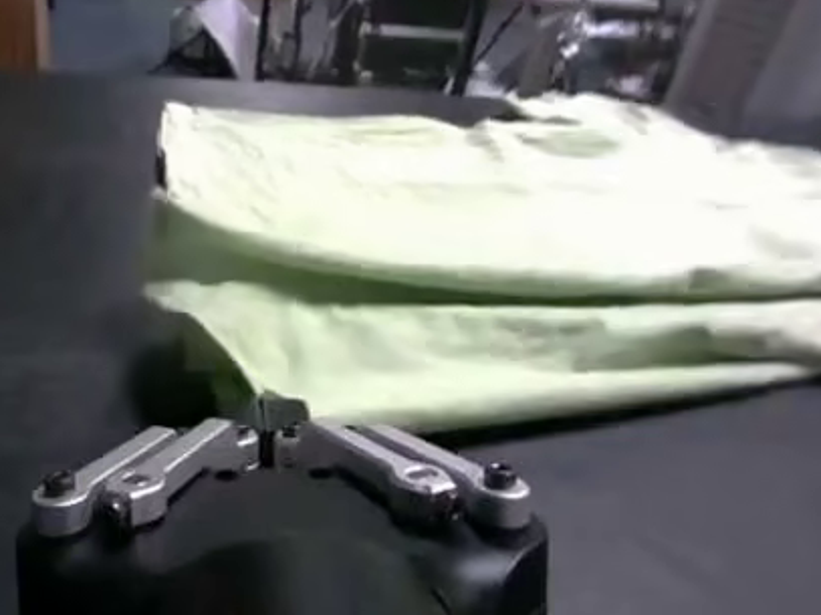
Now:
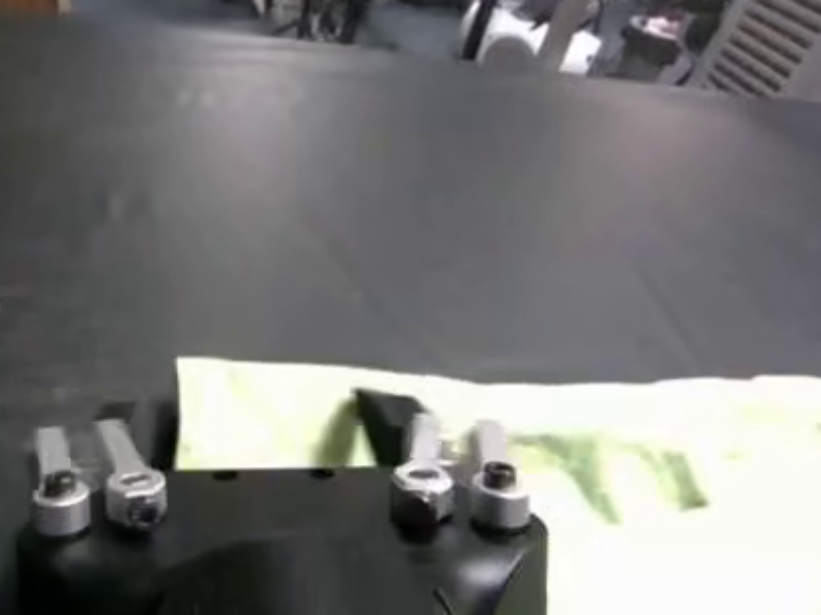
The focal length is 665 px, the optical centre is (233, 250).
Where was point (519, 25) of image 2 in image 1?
[495, 90]
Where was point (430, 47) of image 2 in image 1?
hidden
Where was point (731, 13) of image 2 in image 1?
[684, 60]
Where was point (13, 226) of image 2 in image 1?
out of view
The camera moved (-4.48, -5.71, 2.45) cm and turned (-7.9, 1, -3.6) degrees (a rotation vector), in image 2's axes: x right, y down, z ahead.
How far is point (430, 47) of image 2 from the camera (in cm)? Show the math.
Same point in image 1: hidden, so can't triangulate
Depth ≈ 314.6 cm
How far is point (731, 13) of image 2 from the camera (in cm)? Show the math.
Same point in image 1: (684, 60)
Lens distortion: small
Corrected for the turn = (684, 60) rotated by (7.9, -1, 3.6) degrees = (702, -11)
Parallax in x = 702 − 731 = -29 px
Pixels from centre = 702 − 233 = 469 px
Depth = (focal length × move right − pixels from centre × move ahead) ÷ parallax = (665 × (-4.48) − 469 × 2.45) ÷ (-29) = (-2979.2 − 1149.05) ÷ (-29) = -4128.25 ÷ (-29) = 142.4 cm
